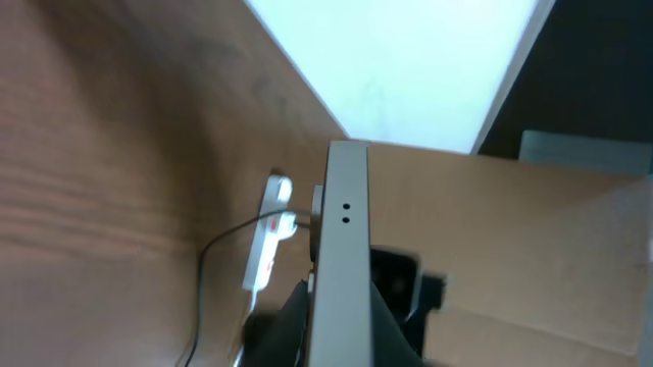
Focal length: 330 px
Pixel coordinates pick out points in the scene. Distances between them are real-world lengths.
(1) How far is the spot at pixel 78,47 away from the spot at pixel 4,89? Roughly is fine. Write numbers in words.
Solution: six centimetres
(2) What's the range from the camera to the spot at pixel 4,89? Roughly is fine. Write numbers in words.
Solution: twenty-two centimetres
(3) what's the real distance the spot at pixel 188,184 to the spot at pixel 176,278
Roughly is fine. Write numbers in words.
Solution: twelve centimetres
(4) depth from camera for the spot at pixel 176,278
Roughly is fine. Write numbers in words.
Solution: forty-two centimetres
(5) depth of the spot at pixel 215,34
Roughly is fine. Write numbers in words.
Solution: forty centimetres
